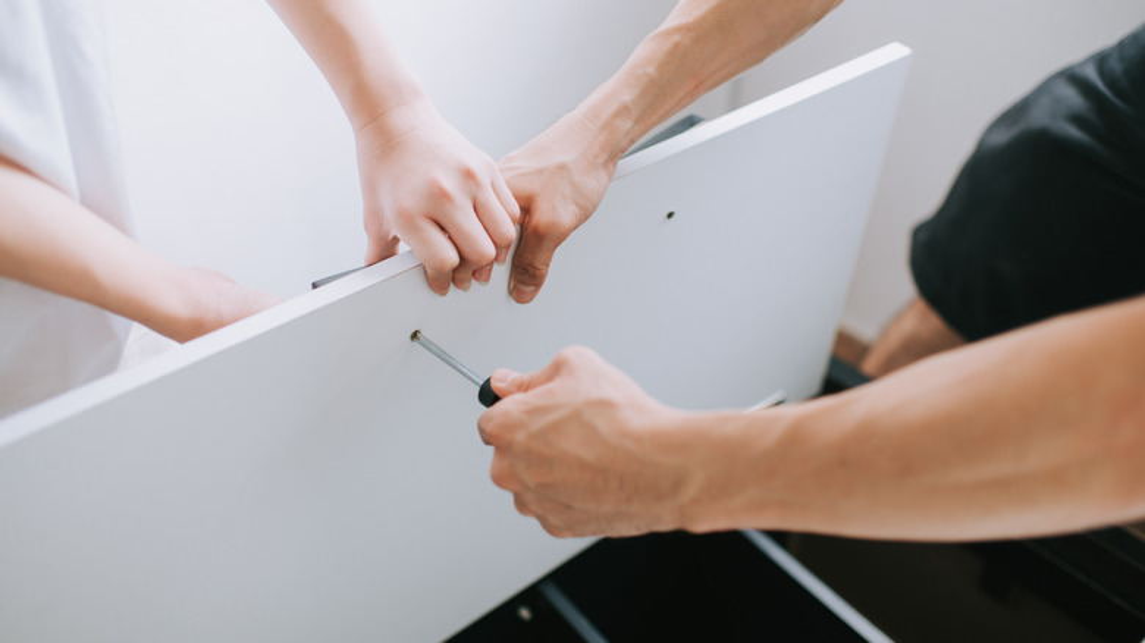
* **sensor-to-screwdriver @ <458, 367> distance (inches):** 25
